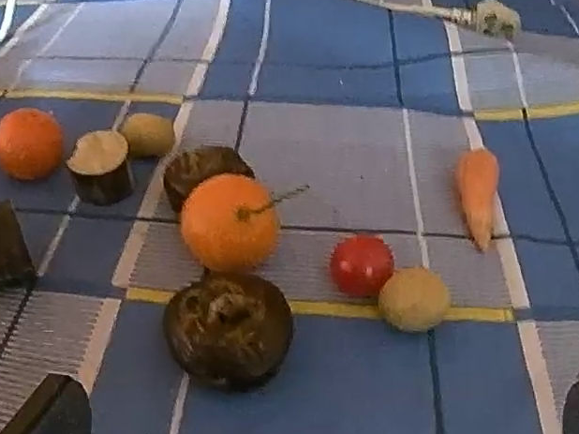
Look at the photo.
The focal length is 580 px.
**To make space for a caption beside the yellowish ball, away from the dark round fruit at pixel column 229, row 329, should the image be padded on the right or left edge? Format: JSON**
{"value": "right"}

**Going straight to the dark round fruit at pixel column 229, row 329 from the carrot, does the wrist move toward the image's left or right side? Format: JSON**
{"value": "left"}

